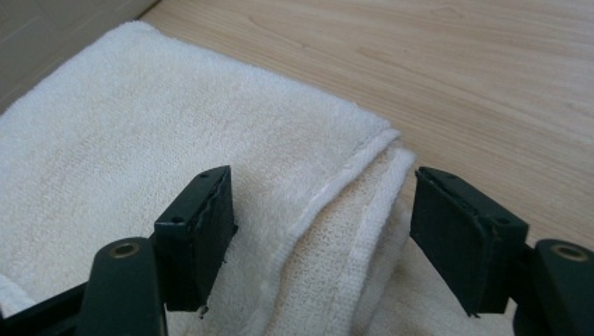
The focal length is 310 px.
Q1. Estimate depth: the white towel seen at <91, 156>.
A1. approximately 10.8 centimeters

